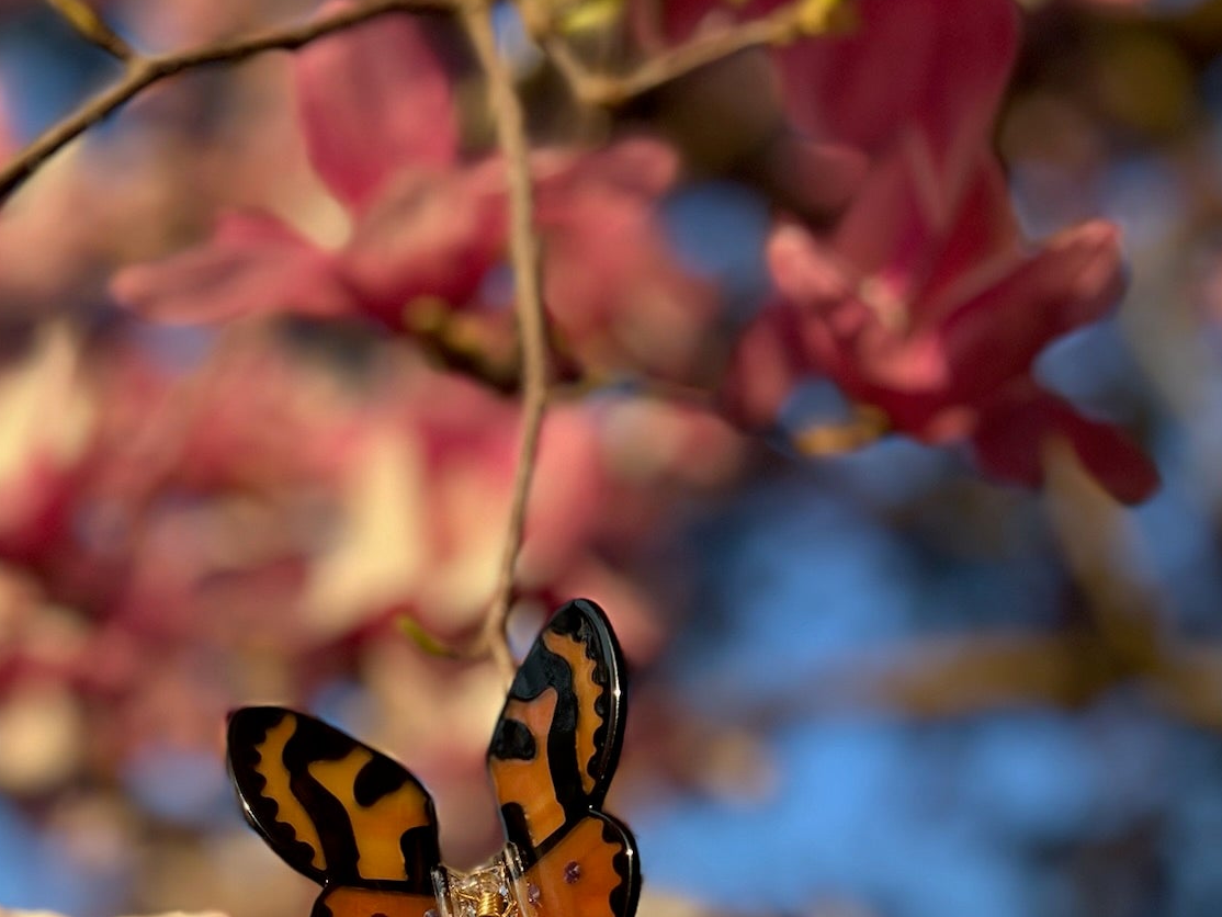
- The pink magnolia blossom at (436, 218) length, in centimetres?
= 13.1
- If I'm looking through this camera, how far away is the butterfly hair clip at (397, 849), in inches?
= 16.2
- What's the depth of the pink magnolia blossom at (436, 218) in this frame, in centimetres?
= 61.4
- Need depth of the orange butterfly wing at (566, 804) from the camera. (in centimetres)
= 39.5
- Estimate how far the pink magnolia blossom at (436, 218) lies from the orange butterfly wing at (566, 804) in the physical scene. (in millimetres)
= 256
